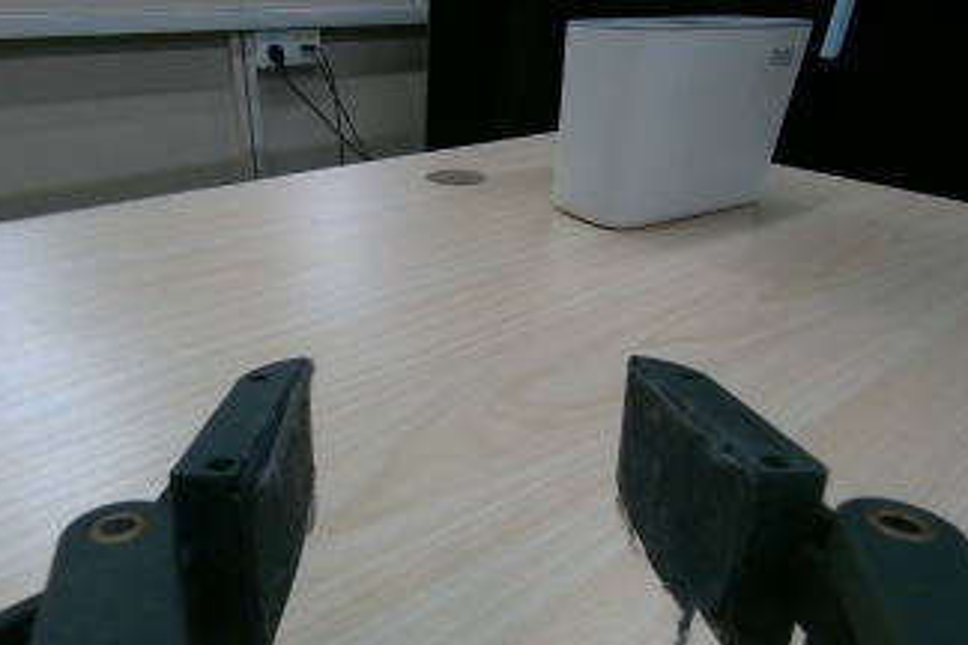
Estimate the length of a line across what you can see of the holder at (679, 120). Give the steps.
True size ~ 14.4 cm
Edge pixels: (560, 122), (784, 122)
Size in the image = 784 - 560 = 224 px
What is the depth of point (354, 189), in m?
0.476
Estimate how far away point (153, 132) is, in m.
1.531
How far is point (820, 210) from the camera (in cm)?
44.2
